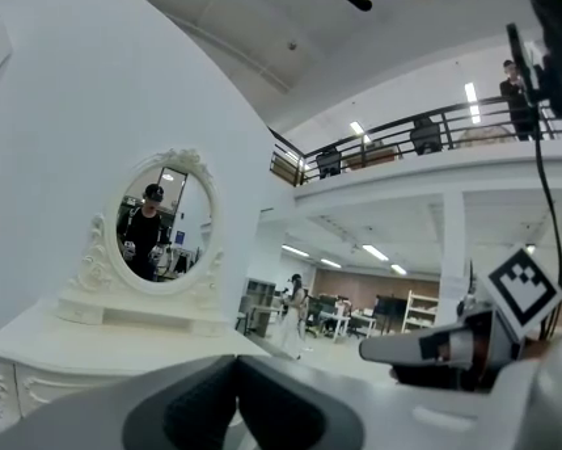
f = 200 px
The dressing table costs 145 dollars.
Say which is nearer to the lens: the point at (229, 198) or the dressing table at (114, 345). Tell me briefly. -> The dressing table at (114, 345), I think.
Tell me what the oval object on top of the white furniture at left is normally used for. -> It is a mirror, normally used for looking at your own reflection.
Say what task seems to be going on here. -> Someone seems to be operating gripper equipment near a white piece of furniture, though the exact task isn't clear.
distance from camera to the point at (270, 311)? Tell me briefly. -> I'd estimate 420.7 cm.
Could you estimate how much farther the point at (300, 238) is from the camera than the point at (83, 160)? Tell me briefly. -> It's 503.3 cm deeper.
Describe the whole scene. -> A wide-angle view shows a large white indoor space with a white dressing table and an ornate oval mirror on the left, in which a person in dark clothes and a cap is reflected. On the right there is an upper level with a dark railing, and below it an open work area with desks, shelves and people in the background. Dark gripper fingers show at the bottom, and a black-and-white square marker is at the right.
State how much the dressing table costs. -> 145 dollars
